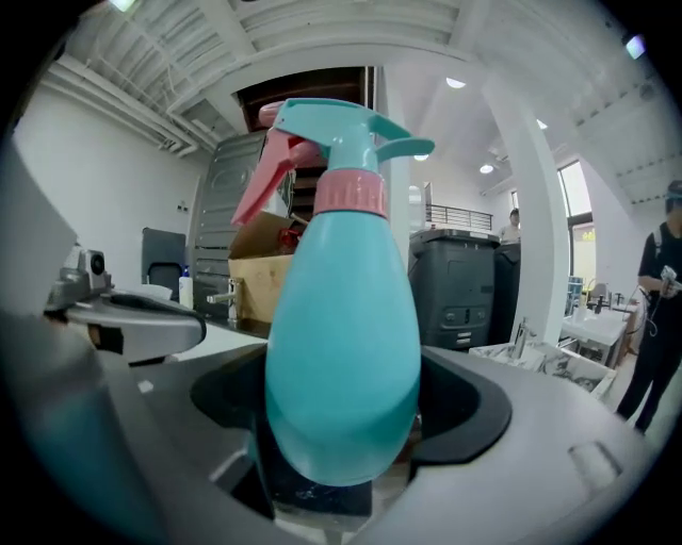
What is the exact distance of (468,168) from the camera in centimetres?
446.1

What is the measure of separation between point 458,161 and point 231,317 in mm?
6917

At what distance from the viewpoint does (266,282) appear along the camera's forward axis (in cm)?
55.8

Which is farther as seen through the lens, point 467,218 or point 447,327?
point 467,218

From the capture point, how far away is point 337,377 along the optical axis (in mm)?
46

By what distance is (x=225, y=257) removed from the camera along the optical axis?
2.856 feet

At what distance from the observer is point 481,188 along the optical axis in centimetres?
480.5

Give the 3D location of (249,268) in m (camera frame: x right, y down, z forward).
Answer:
(-0.356, -0.003, 0.566)

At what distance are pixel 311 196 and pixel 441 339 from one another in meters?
2.18

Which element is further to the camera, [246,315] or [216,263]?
[216,263]

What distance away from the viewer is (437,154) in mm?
4222

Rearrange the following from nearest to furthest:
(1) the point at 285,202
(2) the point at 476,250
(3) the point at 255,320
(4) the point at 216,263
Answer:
(3) the point at 255,320 → (2) the point at 476,250 → (4) the point at 216,263 → (1) the point at 285,202

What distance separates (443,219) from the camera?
17.419 ft

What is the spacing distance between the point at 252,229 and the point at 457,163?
6.79 metres

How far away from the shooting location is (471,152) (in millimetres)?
3569

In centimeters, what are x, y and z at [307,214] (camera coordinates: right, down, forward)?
(-51.2, -79.5, 221.7)

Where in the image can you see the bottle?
(341, 320)

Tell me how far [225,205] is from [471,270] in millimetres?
1563
